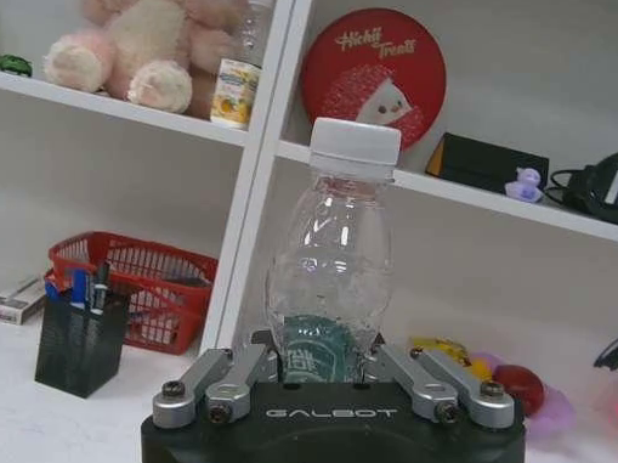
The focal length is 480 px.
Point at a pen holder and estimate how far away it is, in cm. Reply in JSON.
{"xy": [80, 346], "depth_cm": 55.1}
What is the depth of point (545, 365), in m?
0.87
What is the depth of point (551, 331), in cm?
85.9
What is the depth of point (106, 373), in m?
0.59
